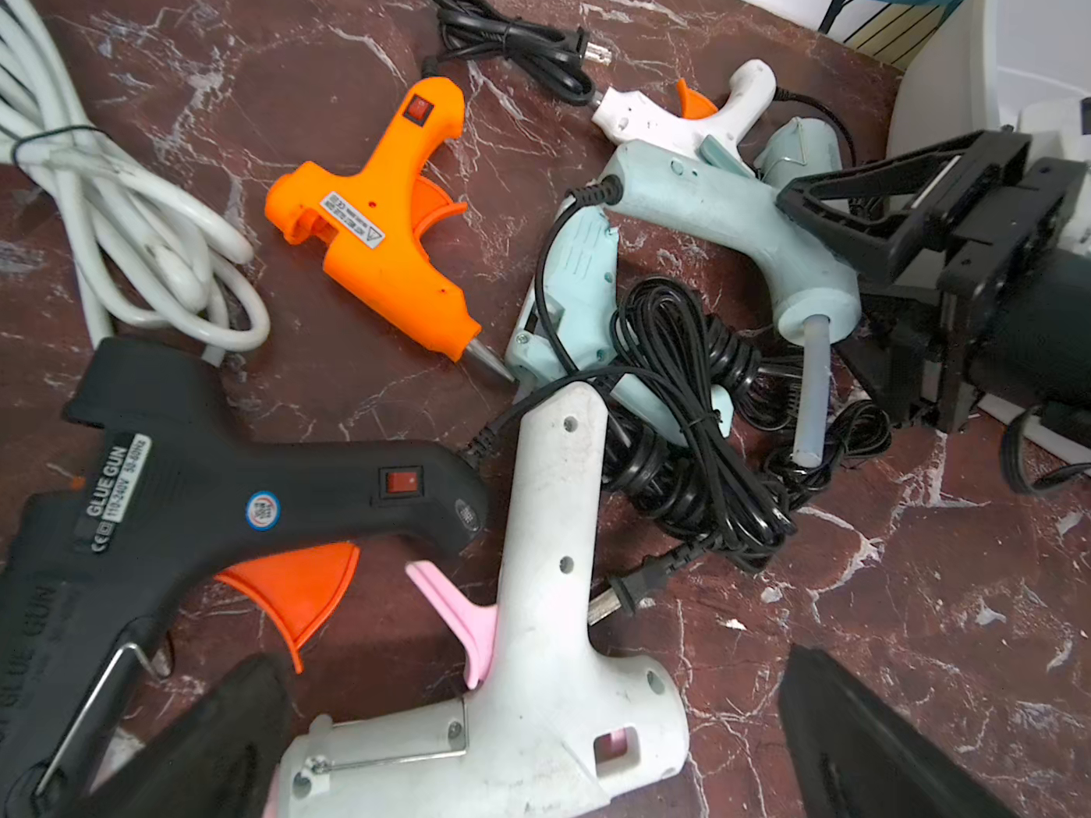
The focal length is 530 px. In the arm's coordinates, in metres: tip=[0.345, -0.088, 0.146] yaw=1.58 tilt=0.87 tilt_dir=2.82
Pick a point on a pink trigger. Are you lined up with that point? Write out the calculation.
Pink trigger: at (469, 620)
Where the gripper would land if lowered vertically: (418, 618)
Offset right in the image ≈ 0.015 m
Offset up in the image ≈ 0.001 m
Image right, in the arm's axes = (cos(yaw), sin(yaw)) = (cos(1.58), sin(1.58)) = (-0.009, 1.000)
Image up, in the arm's axes = (-sin(yaw), cos(yaw)) = (-1.000, -0.009)
Move = offset right × image right + offset up × image up = 0.015 × (-0.009, 1.000) + 0.001 × (-1.000, -0.009) = (-0.001, 0.015) m
Goal = tip + move = (0.345, -0.088) + (-0.001, 0.015) = (0.344, -0.073) m
Distance to move = √((-0.001)² + 0.015²) = 0.015 m
Lined up (within 0.02 m)? 0.015 < 0.02, so yes
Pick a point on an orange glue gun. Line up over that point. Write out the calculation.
Orange glue gun: at (371, 214)
Where the gripper would land if lowered vertically: (418, 618)
Offset right in the image ≈ -0.035 m
Offset up in the image ≈ 0.154 m
Image right, in the arm's axes = (cos(yaw), sin(yaw)) = (cos(1.58), sin(1.58)) = (-0.009, 1.000)
Image up, in the arm's axes = (-sin(yaw), cos(yaw)) = (-1.000, -0.009)
Move = offset right × image right + offset up × image up = -0.035 × (-0.009, 1.000) + 0.154 × (-1.000, -0.009) = (-0.154, -0.036) m
Goal = tip + move = (0.345, -0.088) + (-0.154, -0.036) = (0.191, -0.124) m
Distance to move = √((-0.154)² + (-0.036)²) = 0.158 m
Lined up to begin with (within 0.02 m)? 0.158 ≥ 0.02, so no
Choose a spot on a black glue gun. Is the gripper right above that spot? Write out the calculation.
Black glue gun: at (194, 500)
Where the gripper would land if lowered vertically: (418, 618)
Offset right in the image ≈ -0.079 m
Offset up in the image ≈ 0.037 m
Image right, in the arm's axes = (cos(yaw), sin(yaw)) = (cos(1.58), sin(1.58)) = (-0.009, 1.000)
Image up, in the arm's axes = (-sin(yaw), cos(yaw)) = (-1.000, -0.009)
Move = offset right × image right + offset up × image up = -0.079 × (-0.009, 1.000) + 0.037 × (-1.000, -0.009) = (-0.036, -0.079) m
Goal = tip + move = (0.345, -0.088) + (-0.036, -0.079) = (0.309, -0.167) m
Distance to move = √((-0.036)² + (-0.079)²) = 0.087 m
Lined up (within 0.02 m)? 0.087 ≥ 0.02, so no
